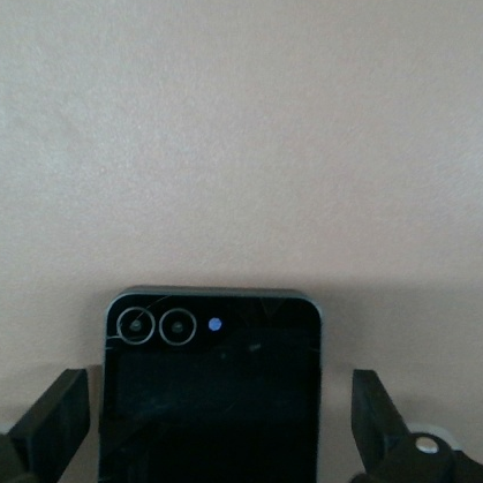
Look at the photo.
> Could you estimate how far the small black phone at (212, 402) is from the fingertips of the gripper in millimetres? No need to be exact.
Approximately 22 mm.
